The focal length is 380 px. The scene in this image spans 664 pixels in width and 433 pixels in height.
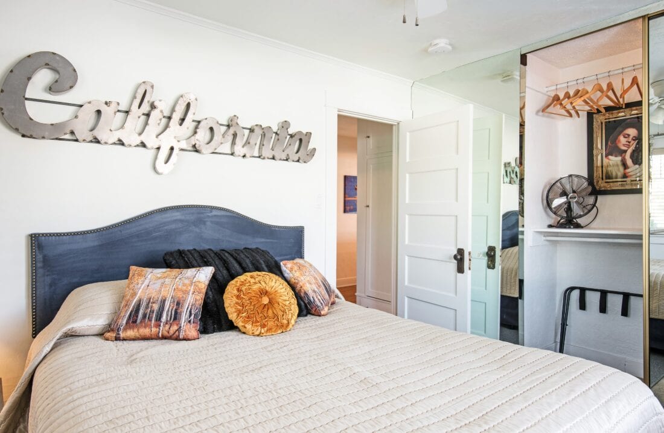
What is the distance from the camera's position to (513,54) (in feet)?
9.52

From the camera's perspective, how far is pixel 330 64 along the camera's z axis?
312cm

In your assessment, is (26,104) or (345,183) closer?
(26,104)

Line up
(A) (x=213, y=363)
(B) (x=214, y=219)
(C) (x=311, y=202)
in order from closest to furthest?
(A) (x=213, y=363)
(B) (x=214, y=219)
(C) (x=311, y=202)

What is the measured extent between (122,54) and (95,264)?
48.1 inches

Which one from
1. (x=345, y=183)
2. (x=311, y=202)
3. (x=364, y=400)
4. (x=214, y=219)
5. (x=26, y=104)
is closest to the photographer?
(x=364, y=400)

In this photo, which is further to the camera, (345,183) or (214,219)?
(345,183)

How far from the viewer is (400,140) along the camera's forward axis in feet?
11.5

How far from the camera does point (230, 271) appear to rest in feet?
6.86

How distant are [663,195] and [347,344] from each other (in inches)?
80.5

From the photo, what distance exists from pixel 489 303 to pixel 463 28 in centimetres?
202

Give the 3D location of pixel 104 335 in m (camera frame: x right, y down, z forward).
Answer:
(-0.98, 0.52, 1.65)

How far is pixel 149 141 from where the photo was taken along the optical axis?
2291 millimetres

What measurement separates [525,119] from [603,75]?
0.63 metres

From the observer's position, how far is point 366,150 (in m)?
4.47

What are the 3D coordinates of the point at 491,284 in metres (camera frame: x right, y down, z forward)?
(1.25, 0.54, 2.99)

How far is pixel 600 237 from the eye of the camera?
266 cm

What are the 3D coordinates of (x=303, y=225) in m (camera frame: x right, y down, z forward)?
(-0.22, 0.07, 3.01)

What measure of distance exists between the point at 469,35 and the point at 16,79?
2701 millimetres

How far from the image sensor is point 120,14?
2.21m

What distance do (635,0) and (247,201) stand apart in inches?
105

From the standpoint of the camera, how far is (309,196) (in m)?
3.04

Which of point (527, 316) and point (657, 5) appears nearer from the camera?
point (657, 5)
